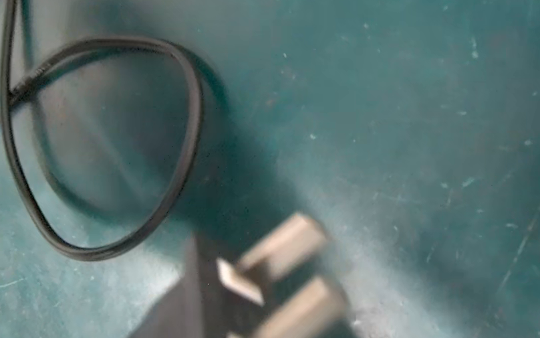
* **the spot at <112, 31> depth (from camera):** 208 millimetres
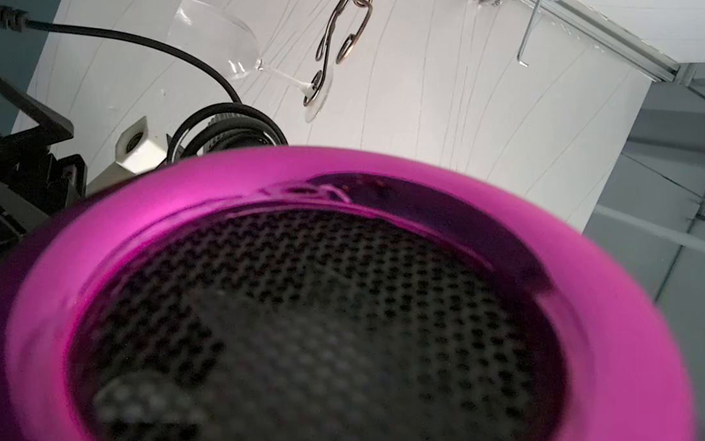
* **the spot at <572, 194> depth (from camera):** 857 millimetres
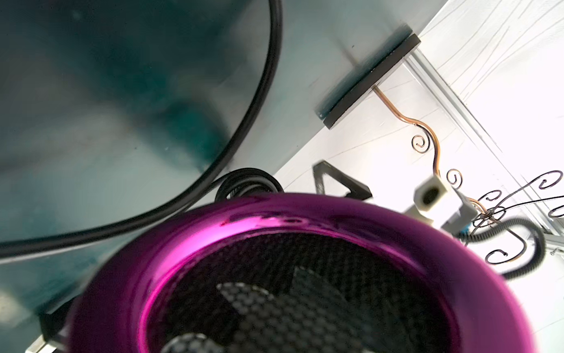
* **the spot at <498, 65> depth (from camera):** 520 millimetres
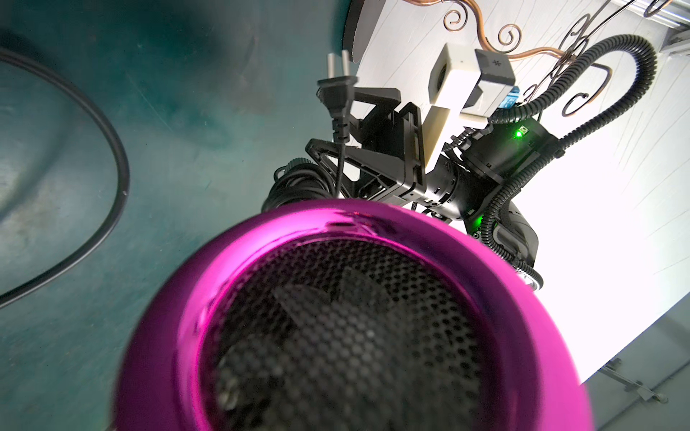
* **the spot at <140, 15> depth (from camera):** 116 millimetres
